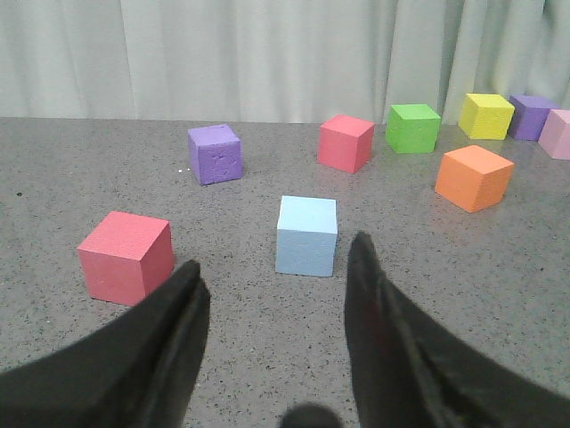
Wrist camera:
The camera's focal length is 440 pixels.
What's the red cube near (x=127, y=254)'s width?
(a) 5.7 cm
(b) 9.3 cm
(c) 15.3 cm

b

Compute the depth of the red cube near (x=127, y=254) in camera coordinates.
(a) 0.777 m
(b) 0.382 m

b

